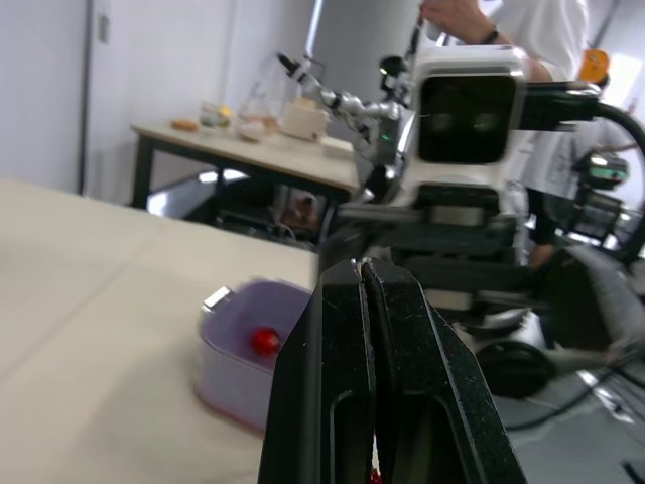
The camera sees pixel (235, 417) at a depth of 33.9 centimetres.
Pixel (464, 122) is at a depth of 16.2 centimetres.
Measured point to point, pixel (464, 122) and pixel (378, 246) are 6.2 centimetres apart.
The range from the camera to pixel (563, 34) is 93.1 centimetres.
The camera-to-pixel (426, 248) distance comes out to 15.9 centimetres.
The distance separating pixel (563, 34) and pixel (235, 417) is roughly 108.3 centimetres.
